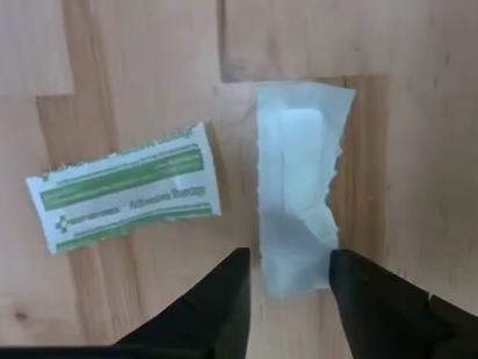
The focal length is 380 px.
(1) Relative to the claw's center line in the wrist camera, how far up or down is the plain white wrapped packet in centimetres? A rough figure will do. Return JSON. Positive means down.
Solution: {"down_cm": -3}
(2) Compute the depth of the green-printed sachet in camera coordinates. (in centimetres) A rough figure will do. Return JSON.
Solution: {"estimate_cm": 11}
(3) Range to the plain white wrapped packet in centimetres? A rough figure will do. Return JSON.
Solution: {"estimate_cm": 10}
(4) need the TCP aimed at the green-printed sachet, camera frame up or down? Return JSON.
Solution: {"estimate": "up"}
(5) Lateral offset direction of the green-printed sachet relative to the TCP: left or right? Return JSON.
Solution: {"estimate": "left"}
